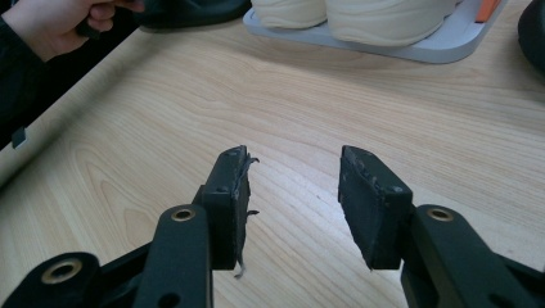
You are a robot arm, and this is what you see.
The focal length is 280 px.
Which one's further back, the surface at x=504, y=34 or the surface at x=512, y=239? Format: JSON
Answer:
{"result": "surface at x=504, y=34"}
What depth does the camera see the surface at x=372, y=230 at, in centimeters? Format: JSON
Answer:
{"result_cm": 7.7}
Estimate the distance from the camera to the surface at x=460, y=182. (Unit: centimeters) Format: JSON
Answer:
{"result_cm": 15.1}
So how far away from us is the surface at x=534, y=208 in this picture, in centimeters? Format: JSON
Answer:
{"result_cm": 13.3}
